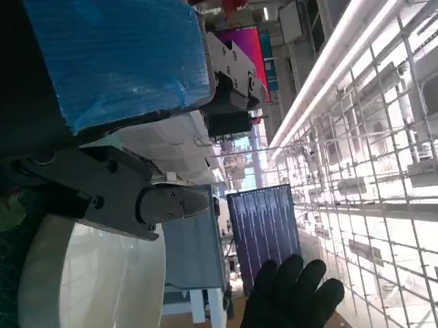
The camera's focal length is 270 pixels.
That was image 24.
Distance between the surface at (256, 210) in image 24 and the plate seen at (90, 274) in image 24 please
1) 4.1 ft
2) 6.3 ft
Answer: 1
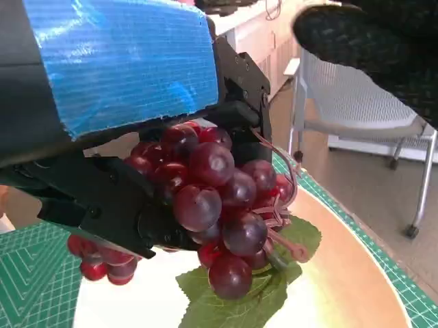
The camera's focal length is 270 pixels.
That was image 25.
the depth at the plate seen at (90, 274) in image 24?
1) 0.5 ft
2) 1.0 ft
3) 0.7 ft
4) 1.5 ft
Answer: 2
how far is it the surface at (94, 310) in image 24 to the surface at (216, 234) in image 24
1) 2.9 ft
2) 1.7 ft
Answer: 1
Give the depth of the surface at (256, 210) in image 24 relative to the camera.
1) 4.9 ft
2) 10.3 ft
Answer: 1
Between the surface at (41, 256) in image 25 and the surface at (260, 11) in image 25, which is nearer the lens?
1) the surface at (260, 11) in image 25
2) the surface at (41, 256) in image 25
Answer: 2
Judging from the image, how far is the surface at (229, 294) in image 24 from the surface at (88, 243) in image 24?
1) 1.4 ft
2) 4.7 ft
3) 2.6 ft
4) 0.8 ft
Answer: 2
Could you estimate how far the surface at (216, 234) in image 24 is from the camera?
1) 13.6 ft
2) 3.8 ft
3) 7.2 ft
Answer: 2
